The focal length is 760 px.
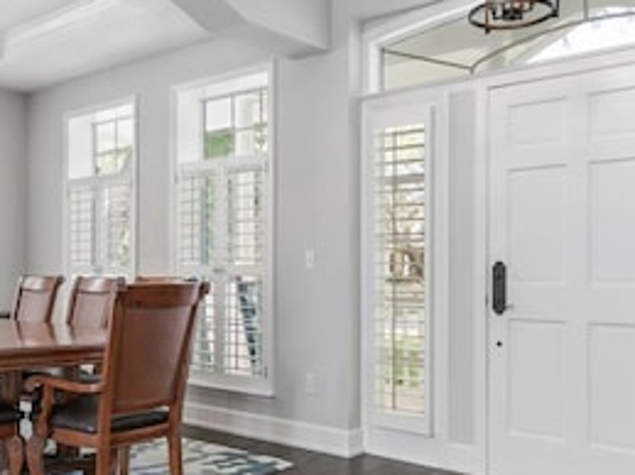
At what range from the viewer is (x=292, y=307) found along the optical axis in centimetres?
492

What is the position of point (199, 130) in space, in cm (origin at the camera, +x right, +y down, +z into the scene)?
(-91, -80, 575)

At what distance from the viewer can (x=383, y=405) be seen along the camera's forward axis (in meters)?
4.56

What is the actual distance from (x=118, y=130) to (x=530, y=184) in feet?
12.1

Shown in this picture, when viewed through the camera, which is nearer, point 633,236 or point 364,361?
point 633,236

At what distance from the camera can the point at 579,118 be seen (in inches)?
152

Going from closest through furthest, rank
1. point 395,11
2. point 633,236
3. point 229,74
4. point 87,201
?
1. point 633,236
2. point 395,11
3. point 229,74
4. point 87,201

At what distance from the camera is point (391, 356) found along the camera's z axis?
14.9 ft

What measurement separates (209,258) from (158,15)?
5.67ft

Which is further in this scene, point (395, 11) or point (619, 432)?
point (395, 11)

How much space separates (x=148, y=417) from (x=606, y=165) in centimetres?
250

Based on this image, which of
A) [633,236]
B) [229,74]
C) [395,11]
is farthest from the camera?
[229,74]

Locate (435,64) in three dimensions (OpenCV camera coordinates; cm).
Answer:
(67, -99, 450)

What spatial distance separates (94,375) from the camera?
4.97 metres

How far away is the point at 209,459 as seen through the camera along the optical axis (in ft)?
14.3

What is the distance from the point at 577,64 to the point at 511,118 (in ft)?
1.35

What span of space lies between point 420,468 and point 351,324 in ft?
3.07

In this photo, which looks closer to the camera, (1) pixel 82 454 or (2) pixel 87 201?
(1) pixel 82 454

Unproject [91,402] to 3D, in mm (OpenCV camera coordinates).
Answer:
(-1044, 766, 3389)

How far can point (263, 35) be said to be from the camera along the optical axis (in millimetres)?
4431

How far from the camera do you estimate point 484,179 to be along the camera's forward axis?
4.18 metres

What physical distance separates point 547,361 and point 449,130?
1370 mm

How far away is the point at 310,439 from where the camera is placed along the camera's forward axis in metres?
4.71
